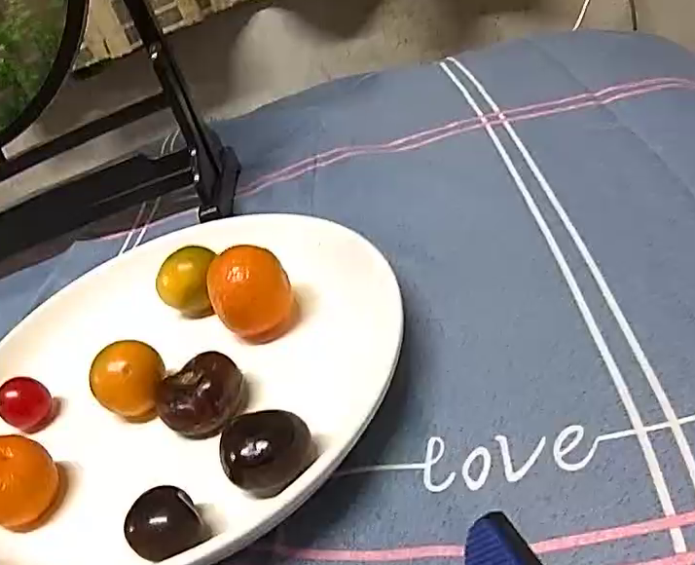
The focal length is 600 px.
<question>Give me the range from the camera to the spot at pixel (693,25). [centimeters]</question>
<answer>95.1 cm</answer>
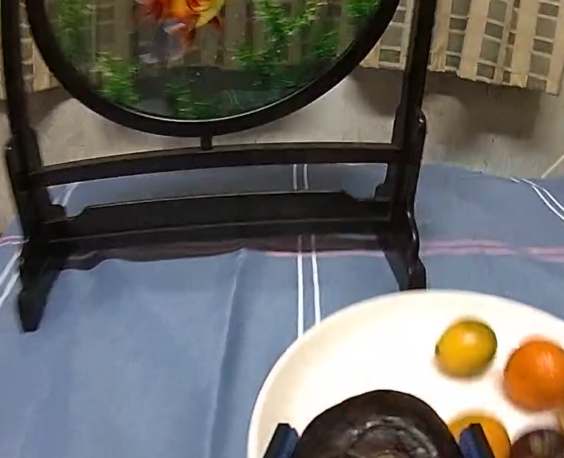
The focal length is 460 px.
<question>Give me the range from the camera to the spot at pixel (216,121). [centimeters]</question>
<answer>36.6 cm</answer>
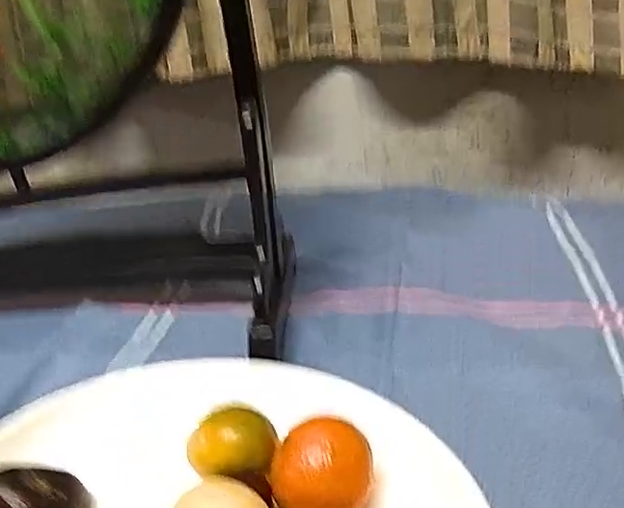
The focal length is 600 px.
<question>Give me the range from the camera to the spot at pixel (410,285). [centimeters]</question>
<answer>40.1 cm</answer>
